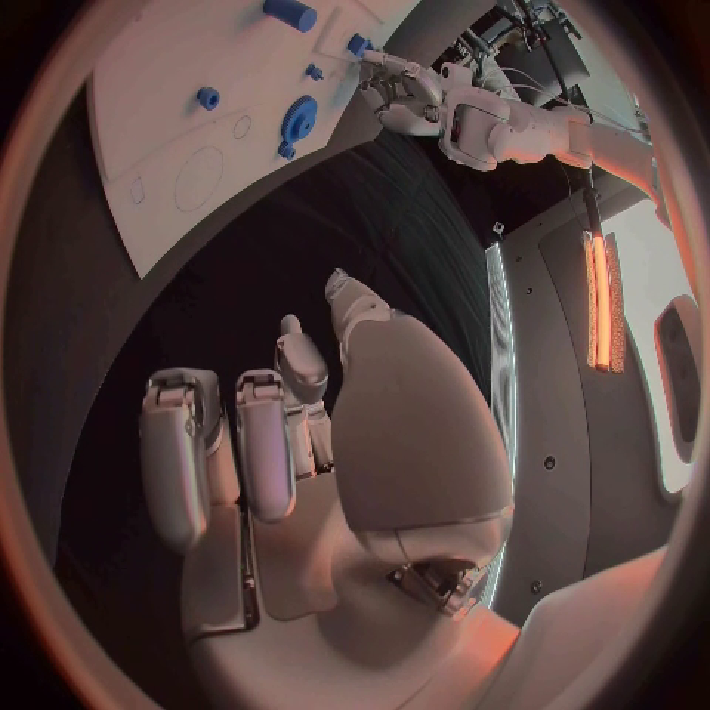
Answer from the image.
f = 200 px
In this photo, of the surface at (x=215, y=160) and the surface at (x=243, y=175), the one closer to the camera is the surface at (x=215, y=160).
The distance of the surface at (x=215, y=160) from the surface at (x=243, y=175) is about seven centimetres.
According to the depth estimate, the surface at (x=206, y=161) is fifteen centimetres from the camera.
